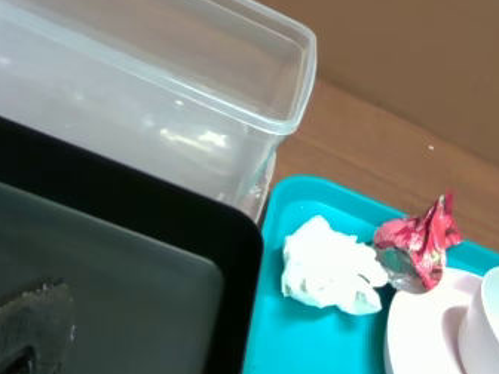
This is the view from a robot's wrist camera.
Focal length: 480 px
Q1. Which way should the white bowl at column 496, row 352 slide to reach the nearer side edge of the photo, right or left?
A1. right

Q2. Which side of the frame should the arm head for if it wants to avoid the pale plate at column 424, row 361: right or left?
A2. left

Q3. Would turning the camera left swing it toward or away from the white bowl at column 496, row 352?
A3. away from

